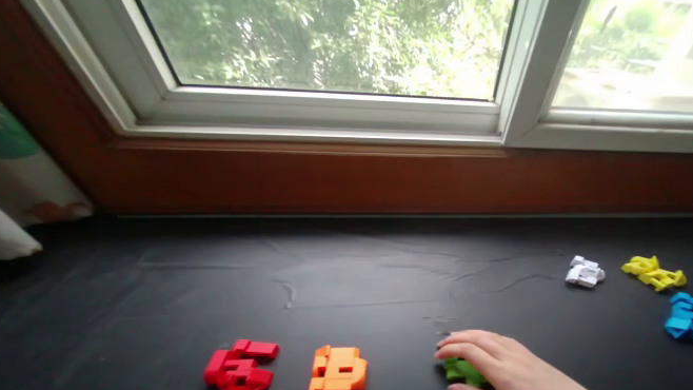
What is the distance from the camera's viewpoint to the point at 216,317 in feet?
1.21

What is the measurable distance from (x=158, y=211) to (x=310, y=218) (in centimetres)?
22.3

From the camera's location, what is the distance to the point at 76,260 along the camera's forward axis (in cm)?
50.3

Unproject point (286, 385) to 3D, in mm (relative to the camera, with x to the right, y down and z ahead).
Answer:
(-61, 227, 276)

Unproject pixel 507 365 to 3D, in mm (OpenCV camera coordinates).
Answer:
(128, 183, 216)

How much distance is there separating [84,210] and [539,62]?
65.9 cm

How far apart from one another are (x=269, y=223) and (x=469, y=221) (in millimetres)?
329

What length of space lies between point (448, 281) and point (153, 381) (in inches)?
12.71

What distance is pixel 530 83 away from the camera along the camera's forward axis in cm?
44.4

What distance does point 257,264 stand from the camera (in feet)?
1.51

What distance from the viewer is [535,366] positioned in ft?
0.70

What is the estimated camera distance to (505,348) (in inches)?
9.37

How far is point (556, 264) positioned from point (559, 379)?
0.26 metres

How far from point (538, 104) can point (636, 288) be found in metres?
0.36

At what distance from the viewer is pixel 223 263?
0.47 meters

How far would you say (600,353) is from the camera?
0.26 metres

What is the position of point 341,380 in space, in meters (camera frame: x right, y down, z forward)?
(-0.011, 0.213, 0.257)

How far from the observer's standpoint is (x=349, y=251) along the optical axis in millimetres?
473
